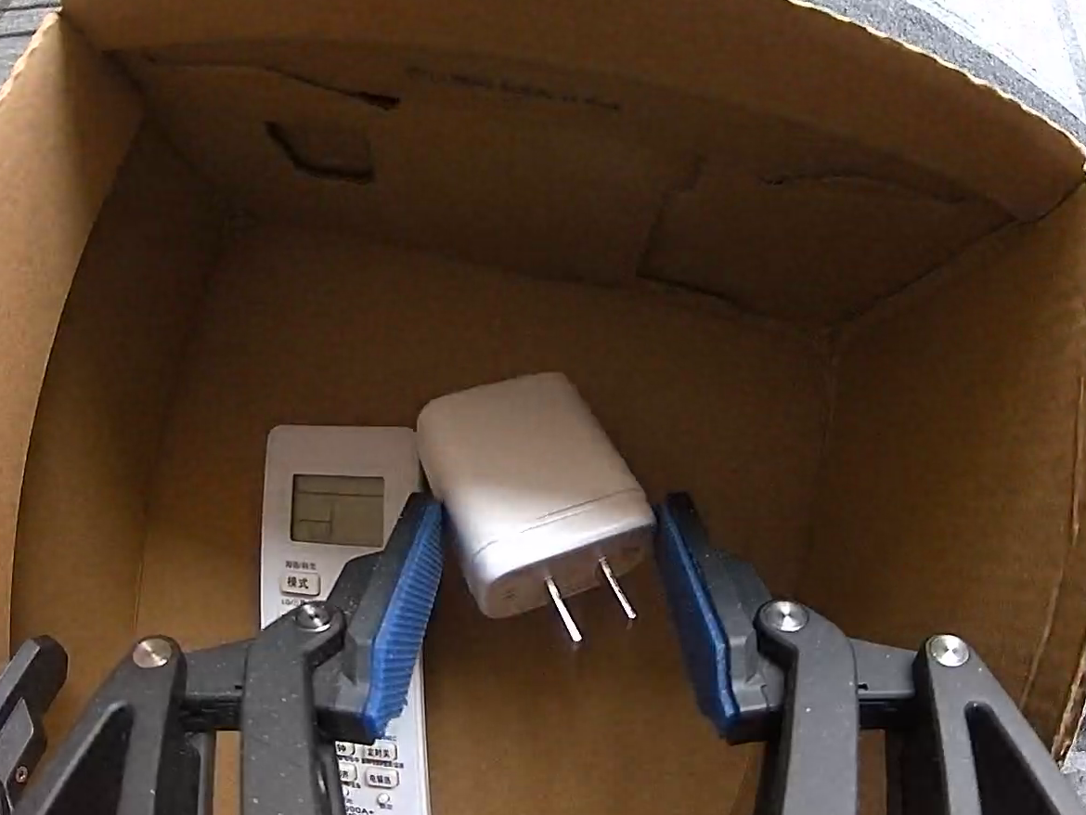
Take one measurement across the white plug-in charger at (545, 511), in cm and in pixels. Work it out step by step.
Real size ≈ 5.3 cm
Opposite edges: (496, 383), (577, 593)
Size in the image = √((577 - 496)² + (593 - 383)²) = 225 px
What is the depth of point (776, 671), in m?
0.069
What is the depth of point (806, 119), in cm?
8.4
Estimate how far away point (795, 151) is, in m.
0.093
